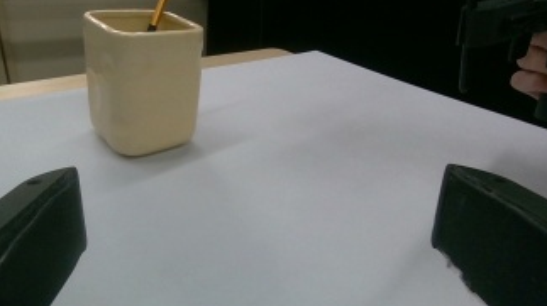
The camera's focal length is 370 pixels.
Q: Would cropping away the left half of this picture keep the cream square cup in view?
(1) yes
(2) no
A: 2
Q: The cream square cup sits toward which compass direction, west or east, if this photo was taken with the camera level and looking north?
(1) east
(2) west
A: 2
